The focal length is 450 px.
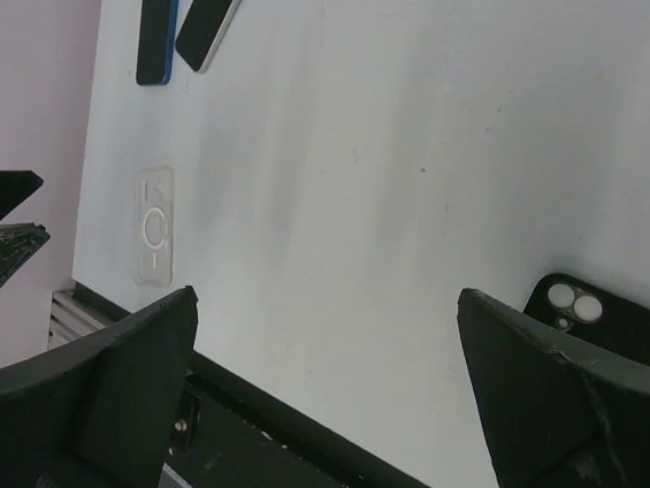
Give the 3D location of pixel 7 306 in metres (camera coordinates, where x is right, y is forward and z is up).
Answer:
(-0.513, 0.724, -0.101)

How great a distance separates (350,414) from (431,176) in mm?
222

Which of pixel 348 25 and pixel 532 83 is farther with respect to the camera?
pixel 348 25

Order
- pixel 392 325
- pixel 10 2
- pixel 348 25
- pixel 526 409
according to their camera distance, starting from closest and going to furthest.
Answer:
pixel 526 409 → pixel 392 325 → pixel 348 25 → pixel 10 2

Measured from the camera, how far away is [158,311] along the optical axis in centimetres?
11.9

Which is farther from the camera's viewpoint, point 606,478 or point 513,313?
point 513,313

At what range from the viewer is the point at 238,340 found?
0.493 m

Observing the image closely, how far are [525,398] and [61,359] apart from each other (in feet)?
0.317

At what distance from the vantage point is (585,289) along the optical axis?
0.288 meters

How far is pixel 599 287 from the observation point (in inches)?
11.27

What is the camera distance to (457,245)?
345mm

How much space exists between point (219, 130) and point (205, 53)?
93 mm

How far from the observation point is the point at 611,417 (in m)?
0.067

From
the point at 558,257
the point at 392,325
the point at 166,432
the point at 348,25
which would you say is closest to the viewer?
the point at 166,432

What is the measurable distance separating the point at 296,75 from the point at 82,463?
16.42 inches

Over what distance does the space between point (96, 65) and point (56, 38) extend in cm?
6.9

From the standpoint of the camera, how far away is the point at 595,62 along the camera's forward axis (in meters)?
0.289

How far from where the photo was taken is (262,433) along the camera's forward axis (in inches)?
18.42

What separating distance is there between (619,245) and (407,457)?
0.230 meters

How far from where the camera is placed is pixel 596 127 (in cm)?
28.8

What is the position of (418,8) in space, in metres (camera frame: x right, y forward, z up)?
(0.076, 0.365, 0.192)

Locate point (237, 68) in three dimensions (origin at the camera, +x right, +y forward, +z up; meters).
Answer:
(-0.096, 0.495, 0.193)

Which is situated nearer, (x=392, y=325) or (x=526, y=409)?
(x=526, y=409)
